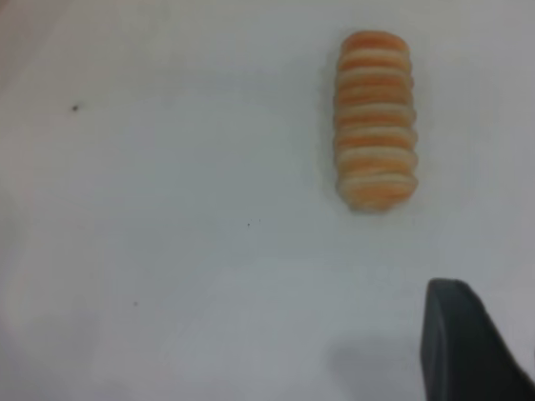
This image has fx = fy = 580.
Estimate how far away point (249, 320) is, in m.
0.431
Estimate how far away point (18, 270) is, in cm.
44.8
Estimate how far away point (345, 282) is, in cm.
43.7
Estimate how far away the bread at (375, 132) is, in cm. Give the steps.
Real span ≈ 14.2 cm
Endpoints: (375, 31), (375, 210)
Span in the image = 210 - 31 = 179 px
Distance = focal length × real span / span in the image = 580 × 14.2 / 179 = 46.0 cm
